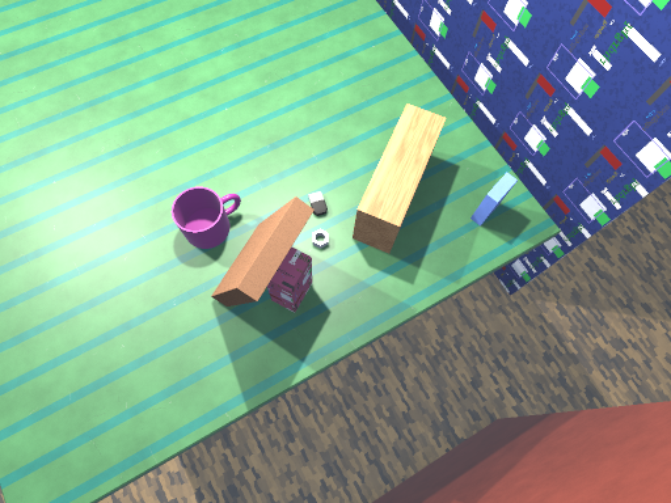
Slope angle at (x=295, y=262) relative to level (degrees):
0°
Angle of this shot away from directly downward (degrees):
22°
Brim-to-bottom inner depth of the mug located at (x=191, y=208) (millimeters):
65mm
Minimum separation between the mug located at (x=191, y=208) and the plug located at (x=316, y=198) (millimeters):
112mm
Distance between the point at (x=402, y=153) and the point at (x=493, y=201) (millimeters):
155mm
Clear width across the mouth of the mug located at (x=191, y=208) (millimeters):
71mm
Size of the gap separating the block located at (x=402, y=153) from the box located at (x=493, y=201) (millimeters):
102mm
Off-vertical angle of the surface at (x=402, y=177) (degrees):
90°
